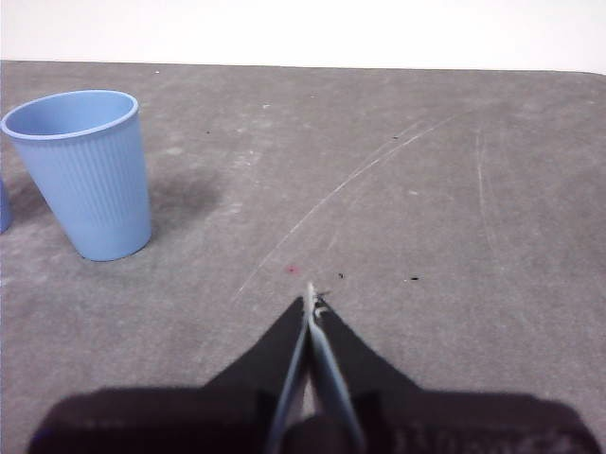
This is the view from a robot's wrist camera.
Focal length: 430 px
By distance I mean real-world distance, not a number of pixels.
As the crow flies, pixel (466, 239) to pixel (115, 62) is 67.7 centimeters.
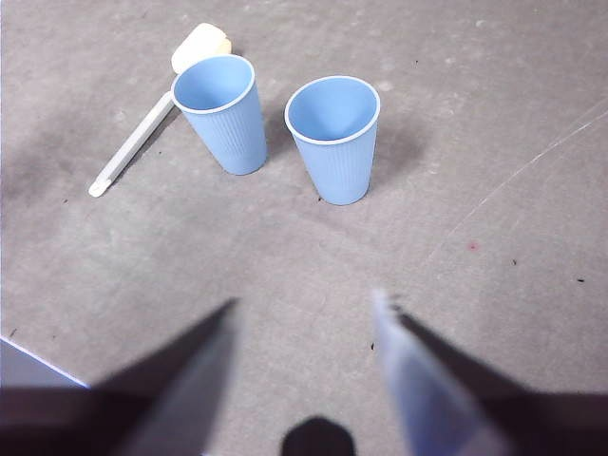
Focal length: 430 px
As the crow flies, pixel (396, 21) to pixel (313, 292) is 40.8 centimeters.
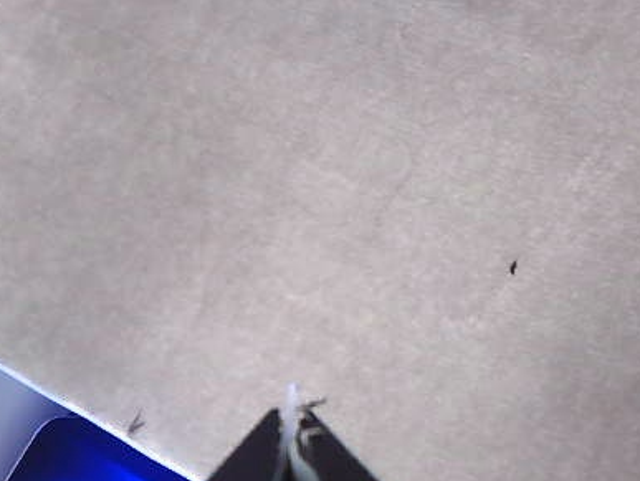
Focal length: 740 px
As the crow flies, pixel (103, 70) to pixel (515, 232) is 19.7 centimeters.
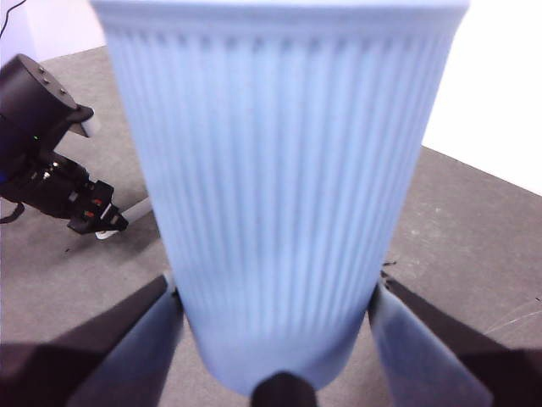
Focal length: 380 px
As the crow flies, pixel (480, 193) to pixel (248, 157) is 73.8 centimeters.
